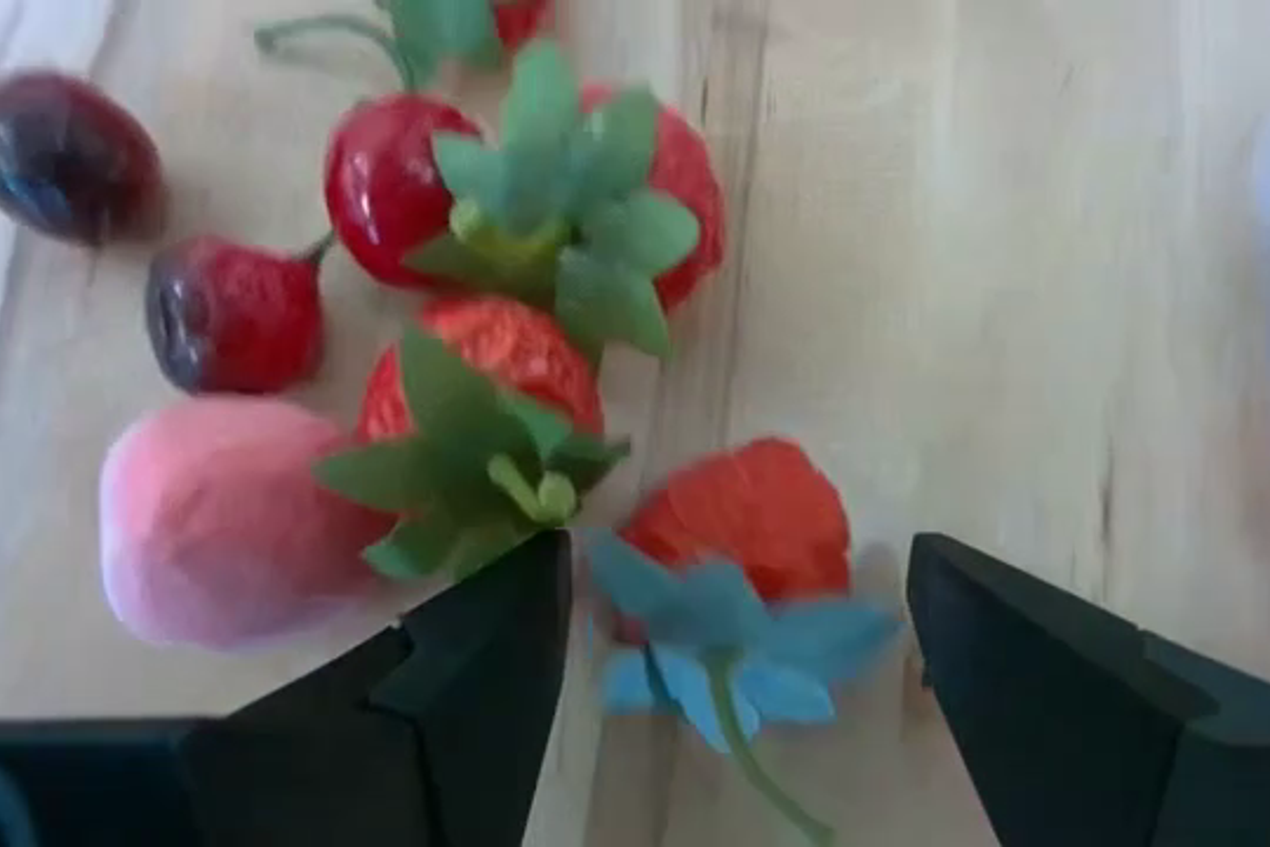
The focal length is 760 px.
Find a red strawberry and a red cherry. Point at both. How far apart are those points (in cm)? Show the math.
Red strawberry: at (744, 507), depth: about 9.9 cm
Red cherry: at (389, 198), depth: about 10.0 cm
Difference in the image plane: about 6.2 cm
Depth difference = 10.0 - 9.9 = 0.1 cm
Straight-line distance = sqrt(difference in the image plane^2 + depth difference^2) = sqrt(6.2^2 + 0.1^2) = 6.2 cm
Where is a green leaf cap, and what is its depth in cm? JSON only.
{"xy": [488, 478], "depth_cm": 8.7}
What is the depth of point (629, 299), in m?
0.10
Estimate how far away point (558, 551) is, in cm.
9.8
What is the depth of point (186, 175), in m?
0.12
